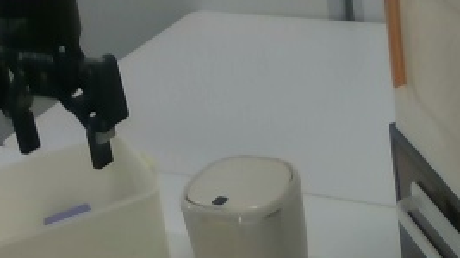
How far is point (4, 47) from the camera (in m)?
0.885
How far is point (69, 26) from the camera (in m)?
0.888
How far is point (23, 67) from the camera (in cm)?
91.4
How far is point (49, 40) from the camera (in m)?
0.878
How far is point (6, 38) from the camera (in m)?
0.878
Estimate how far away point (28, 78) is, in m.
0.924
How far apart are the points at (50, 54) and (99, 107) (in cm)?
6.1
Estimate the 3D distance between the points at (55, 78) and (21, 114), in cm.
8.2
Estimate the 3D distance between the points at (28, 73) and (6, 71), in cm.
5.6
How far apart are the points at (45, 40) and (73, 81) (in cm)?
4.6
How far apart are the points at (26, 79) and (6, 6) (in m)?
0.081
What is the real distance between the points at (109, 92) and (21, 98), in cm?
10.0
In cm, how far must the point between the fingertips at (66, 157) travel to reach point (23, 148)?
4.4
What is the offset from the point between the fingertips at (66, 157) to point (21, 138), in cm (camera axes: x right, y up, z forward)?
-4.2, 1.8, 0.2
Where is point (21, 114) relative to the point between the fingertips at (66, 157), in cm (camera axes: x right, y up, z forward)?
-4.1, 4.0, -0.2
